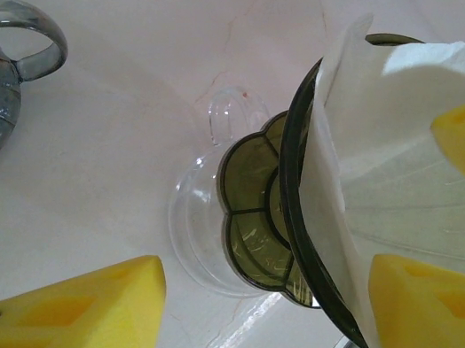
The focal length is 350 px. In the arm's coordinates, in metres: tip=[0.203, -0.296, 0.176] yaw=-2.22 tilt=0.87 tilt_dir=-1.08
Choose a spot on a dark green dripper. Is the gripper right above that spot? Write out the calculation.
Dark green dripper: pixel (256, 223)
Spot straight below the gripper: (267, 272)
Offset right in the image ~ 0.024 m, ignoring height (the point only appears left of the landing spot because of the viewpoint)
Offset up in the image ~ 0.020 m
Image right, in the arm's axes = (cos(yaw), sin(yaw)) = (cos(-2.22), sin(-2.22)) = (-0.605, -0.797)
Image up, in the arm's axes = (-sin(yaw), cos(yaw)) = (0.797, -0.605)
Move = offset right * image right + offset up * image up = 0.024 * (-0.605, -0.797) + 0.020 * (0.797, -0.605) = (0.001, -0.031) m
Target = tip + move = (0.203, -0.296) + (0.001, -0.031) = (0.204, -0.327) m
Length of the move = sqrt(0.001**2 + (-0.031)**2) = 0.031 m
Lined up (within 0.02 m)? 0.031 >= 0.02, so no
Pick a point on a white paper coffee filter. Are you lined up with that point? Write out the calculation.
White paper coffee filter: pixel (403, 134)
Spot straight below the gripper: (267, 272)
Offset right in the image ~ 0.064 m
Offset up in the image ~ 0.051 m
Image right, in the arm's axes = (cos(yaw), sin(yaw)) = (cos(-2.22), sin(-2.22)) = (-0.605, -0.797)
Image up, in the arm's axes = (-sin(yaw), cos(yaw)) = (0.797, -0.605)
Move = offset right * image right + offset up * image up = 0.064 * (-0.605, -0.797) + 0.051 * (0.797, -0.605) = (0.002, -0.082) m
Target = tip + move = (0.203, -0.296) + (0.002, -0.082) = (0.205, -0.378) m
Length of the move = sqrt(0.002**2 + (-0.082)**2) = 0.082 m
Lined up (within 0.02 m)? 0.082 >= 0.02, so no
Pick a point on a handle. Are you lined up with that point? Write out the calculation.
Handle: pixel (43, 64)
Spot straight below the gripper: (267, 272)
Offset right in the image ~ -0.083 m
Offset up in the image ~ 0.113 m
Image right, in the arm's axes = (cos(yaw), sin(yaw)) = (cos(-2.22), sin(-2.22)) = (-0.605, -0.797)
Image up, in the arm's axes = (-sin(yaw), cos(yaw)) = (0.797, -0.605)
Move = offset right * image right + offset up * image up = -0.083 * (-0.605, -0.797) + 0.113 * (0.797, -0.605) = (0.140, -0.002) m
Target = tip + move = (0.203, -0.296) + (0.140, -0.002) = (0.343, -0.298) m
Length of the move = sqrt(0.140**2 + (-0.002)**2) = 0.140 m
Lined up (within 0.02 m)? 0.140 >= 0.02, so no
